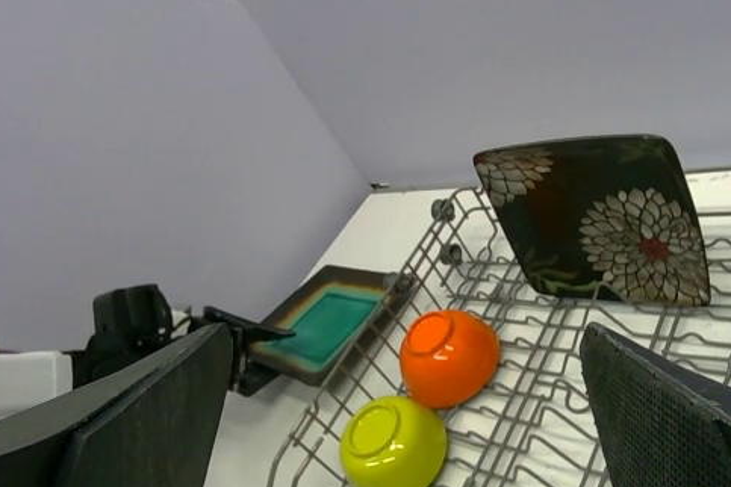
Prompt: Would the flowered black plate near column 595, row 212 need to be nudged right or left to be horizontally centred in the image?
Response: Left.

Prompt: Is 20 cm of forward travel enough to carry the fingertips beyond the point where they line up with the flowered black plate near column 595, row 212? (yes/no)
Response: No.

